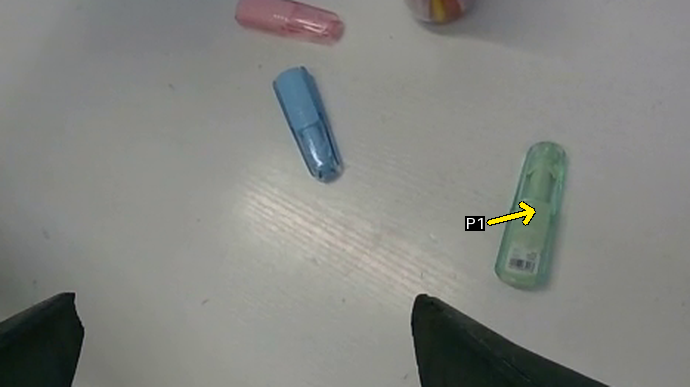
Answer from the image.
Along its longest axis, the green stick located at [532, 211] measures 8.7 cm.
